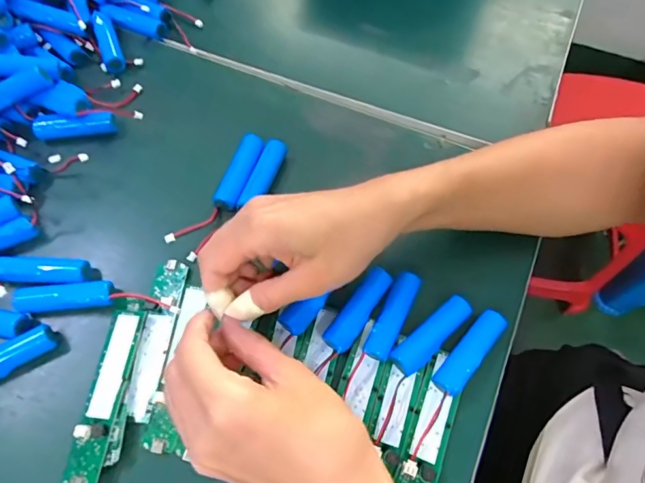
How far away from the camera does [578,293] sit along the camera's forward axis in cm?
103.5

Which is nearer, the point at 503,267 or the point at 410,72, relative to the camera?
the point at 503,267

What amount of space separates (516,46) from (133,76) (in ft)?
1.21

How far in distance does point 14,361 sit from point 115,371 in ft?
0.24

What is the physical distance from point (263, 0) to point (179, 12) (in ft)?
0.29

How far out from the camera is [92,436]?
0.994 feet

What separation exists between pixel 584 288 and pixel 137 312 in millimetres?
998

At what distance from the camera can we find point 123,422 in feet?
1.02

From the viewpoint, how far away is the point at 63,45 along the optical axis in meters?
0.44

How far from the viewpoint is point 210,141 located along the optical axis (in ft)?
1.33

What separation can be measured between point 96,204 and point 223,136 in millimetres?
123

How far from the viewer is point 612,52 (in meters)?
1.29

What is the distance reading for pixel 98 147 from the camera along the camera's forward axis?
1.350ft

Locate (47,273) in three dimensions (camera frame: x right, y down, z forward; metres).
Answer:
(-0.205, 0.024, 0.346)

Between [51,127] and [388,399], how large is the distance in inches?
14.03

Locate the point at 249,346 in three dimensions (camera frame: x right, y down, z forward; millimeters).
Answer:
(-44, 63, 279)

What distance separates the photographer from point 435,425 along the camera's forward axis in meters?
0.31

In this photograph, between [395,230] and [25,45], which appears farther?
[25,45]

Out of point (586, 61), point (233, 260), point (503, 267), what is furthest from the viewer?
point (586, 61)

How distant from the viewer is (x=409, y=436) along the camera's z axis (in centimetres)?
30.8

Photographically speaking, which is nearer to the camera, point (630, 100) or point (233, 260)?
point (233, 260)

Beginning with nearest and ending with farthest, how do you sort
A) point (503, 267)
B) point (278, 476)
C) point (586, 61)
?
point (278, 476)
point (503, 267)
point (586, 61)

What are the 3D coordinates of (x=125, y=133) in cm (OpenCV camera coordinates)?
(-17.4, -9.6, 41.1)
